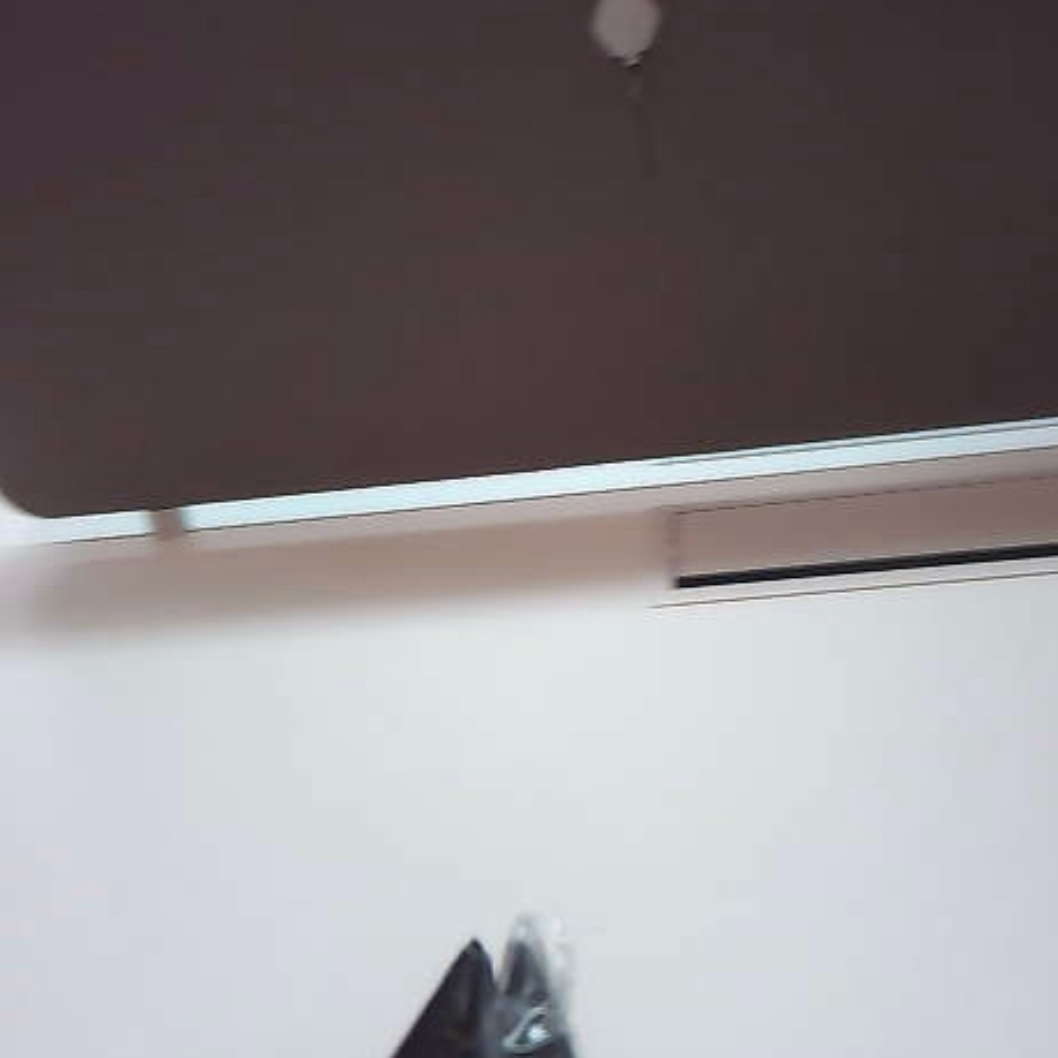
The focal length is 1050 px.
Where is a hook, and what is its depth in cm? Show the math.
Position in the image: (628, 33)
Endpoints: (591, 32), (658, 32)
Size in the image = 658 − 591 = 67 px
Physical size ≈ 3.3 cm
Depth = focal length × physical size ÷ size in the image = 1050 × 3.3 ÷ 67 = 51.7 cm
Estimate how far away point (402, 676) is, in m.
0.47
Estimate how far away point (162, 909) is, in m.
0.35
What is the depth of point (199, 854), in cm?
37.8
